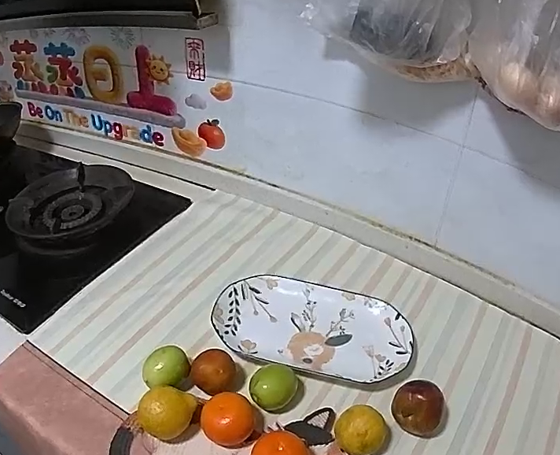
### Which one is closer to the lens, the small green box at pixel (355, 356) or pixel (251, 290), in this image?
no small green box in view

### What is the direct line distance between pixel (211, 109) and the yellow citrus at pixel (360, 429), in cm?
62.3

### What depth does the camera see the gas stove at pixel (37, 218) at, in cm?
84.1

### Do you see an empty oval floral plate anywhere? Answer yes or no.
yes

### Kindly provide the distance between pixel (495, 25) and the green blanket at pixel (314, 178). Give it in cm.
no green blanket in view

